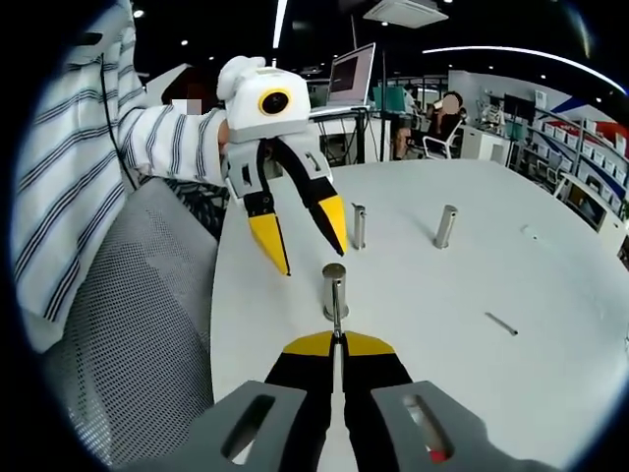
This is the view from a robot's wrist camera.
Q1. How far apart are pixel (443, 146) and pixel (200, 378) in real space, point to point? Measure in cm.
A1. Approx. 250.4 centimetres

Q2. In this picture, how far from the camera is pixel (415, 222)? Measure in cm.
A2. Approx. 33.5 centimetres

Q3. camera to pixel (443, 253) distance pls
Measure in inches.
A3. Approx. 10.7 inches

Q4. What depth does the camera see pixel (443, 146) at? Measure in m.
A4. Approx. 1.859 metres

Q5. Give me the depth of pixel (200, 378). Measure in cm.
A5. Approx. 15.9 centimetres

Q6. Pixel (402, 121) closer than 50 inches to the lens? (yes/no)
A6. No

